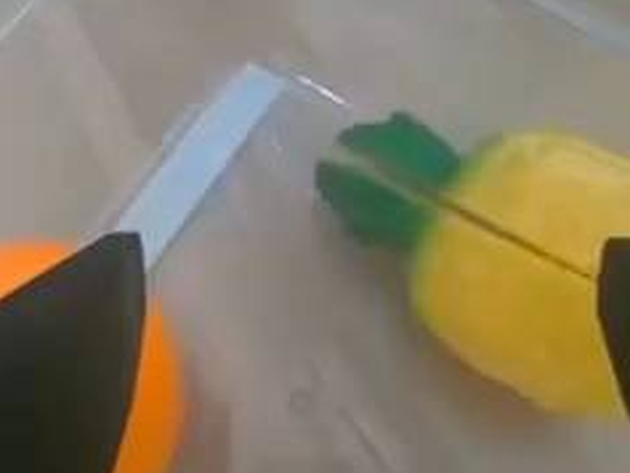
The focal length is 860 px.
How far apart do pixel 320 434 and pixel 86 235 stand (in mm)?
67

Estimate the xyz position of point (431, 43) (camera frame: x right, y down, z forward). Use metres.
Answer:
(0.029, -0.048, 0.211)

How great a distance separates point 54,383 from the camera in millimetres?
78

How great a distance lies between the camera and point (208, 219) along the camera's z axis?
0.640 feet

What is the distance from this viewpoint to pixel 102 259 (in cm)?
9.6

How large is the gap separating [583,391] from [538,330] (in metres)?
0.014

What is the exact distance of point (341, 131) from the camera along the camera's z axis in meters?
0.186

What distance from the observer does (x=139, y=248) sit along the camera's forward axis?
0.106m

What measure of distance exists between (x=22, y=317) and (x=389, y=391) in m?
0.116

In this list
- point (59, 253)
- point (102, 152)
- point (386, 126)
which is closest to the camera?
point (59, 253)

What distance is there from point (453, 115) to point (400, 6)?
32mm

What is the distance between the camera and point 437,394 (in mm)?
185

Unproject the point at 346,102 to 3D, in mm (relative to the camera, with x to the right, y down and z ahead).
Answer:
(7, -32, 205)

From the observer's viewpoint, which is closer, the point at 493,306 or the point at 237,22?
the point at 493,306

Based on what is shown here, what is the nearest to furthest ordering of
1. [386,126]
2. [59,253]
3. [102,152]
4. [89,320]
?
[89,320] → [59,253] → [386,126] → [102,152]

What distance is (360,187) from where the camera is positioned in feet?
0.595

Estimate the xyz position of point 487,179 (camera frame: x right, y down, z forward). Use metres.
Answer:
(0.032, -0.011, 0.162)

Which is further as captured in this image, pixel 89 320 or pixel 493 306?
pixel 493 306

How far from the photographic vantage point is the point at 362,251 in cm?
19.4

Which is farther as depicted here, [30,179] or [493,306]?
[30,179]

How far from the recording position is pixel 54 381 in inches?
3.08

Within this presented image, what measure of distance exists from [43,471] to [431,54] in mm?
156
